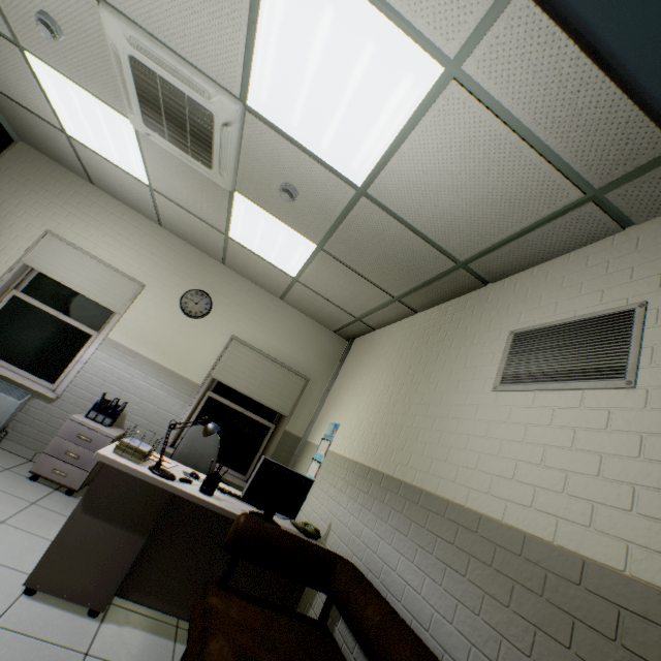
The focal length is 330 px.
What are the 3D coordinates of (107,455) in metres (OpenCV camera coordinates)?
(-1.50, 0.85, 2.23)

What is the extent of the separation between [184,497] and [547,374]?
8.07 feet

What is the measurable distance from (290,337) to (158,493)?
309 centimetres

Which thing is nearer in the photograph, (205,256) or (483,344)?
(483,344)

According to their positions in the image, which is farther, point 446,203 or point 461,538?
point 446,203

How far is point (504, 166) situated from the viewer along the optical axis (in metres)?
1.85

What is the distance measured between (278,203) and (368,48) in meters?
1.60

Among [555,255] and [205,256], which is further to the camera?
[205,256]

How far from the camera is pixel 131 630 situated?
2166mm

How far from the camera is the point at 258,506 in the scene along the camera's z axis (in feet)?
9.36

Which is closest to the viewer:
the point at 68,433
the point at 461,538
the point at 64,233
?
the point at 461,538

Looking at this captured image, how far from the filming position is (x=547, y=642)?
3.90ft

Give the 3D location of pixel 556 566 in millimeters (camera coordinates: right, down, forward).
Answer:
(881, 921, 1290)

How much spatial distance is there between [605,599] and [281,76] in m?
2.85

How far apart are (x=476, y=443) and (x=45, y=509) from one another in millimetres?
3751

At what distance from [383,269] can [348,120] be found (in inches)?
56.8

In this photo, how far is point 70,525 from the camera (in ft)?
7.02

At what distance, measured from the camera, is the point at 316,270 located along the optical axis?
12.6 feet

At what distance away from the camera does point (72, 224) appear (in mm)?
4445

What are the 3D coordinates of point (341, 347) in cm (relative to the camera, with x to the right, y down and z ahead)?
(18, 28, 545)

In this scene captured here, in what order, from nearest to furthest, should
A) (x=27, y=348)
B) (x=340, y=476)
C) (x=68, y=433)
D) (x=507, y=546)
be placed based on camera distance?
(x=507, y=546) → (x=340, y=476) → (x=68, y=433) → (x=27, y=348)

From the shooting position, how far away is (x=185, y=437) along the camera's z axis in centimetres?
371

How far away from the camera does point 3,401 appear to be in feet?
12.3
